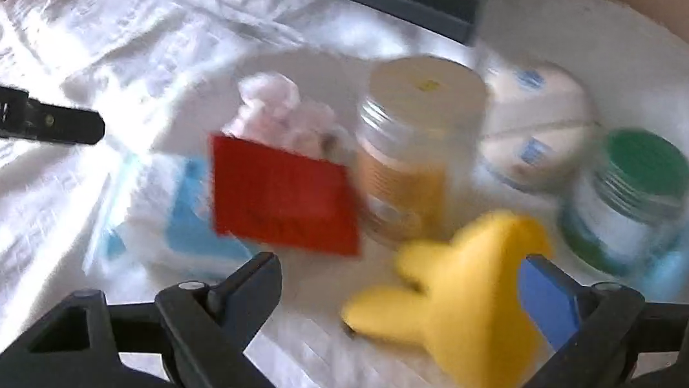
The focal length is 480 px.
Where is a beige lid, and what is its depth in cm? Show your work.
Position in the image: (422, 91)
Edges: (369, 80), (485, 105)
Apparent size = √((485 − 369)² + (105 − 80)²) = 119 px
Real size ≈ 6.6 cm
Depth = focal length × real size ÷ apparent size = 480 × 6.6 ÷ 119 = 26.6 cm
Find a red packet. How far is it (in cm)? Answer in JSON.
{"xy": [271, 196], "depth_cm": 27.1}
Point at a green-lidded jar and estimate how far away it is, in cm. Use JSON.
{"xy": [623, 207], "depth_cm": 25.1}
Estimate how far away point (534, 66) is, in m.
0.360
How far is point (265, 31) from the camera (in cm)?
43.6
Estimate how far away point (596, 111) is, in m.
0.353
